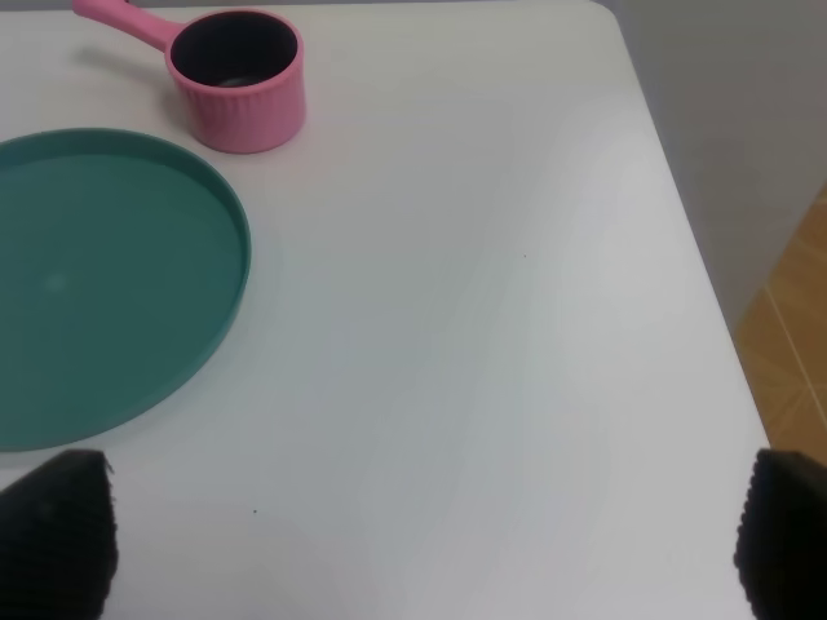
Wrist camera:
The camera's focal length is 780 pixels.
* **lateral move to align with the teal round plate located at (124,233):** Left: 17 cm
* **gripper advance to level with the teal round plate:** 38 cm
